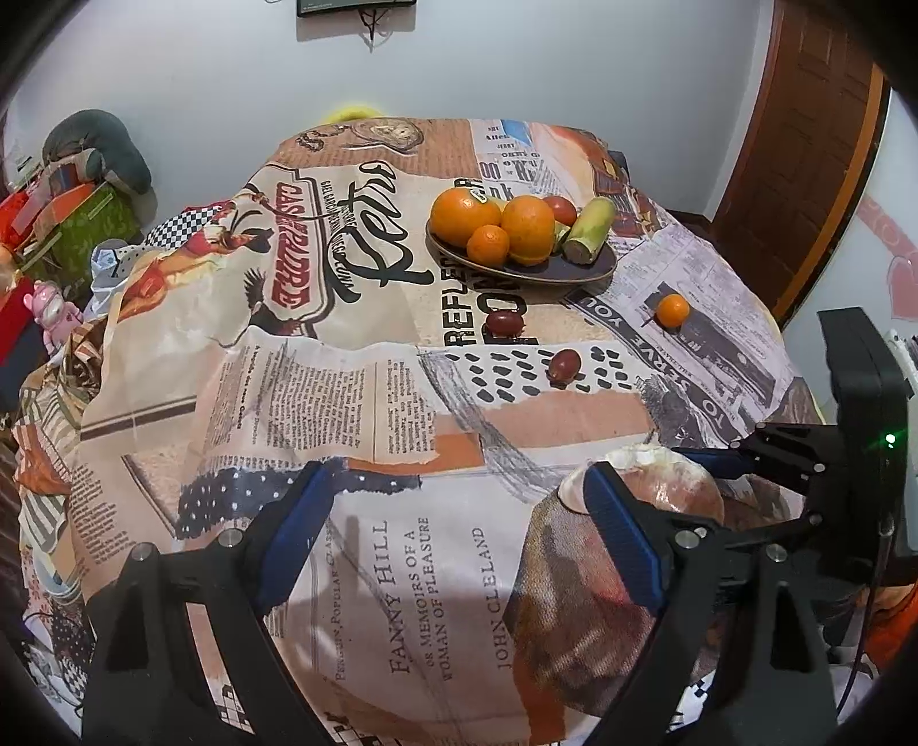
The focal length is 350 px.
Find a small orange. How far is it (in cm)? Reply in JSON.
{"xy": [489, 244], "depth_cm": 26.8}
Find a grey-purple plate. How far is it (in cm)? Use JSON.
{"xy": [556, 270], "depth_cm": 31.6}
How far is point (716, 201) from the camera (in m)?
1.605
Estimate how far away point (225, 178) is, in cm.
100.3
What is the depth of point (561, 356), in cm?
23.0
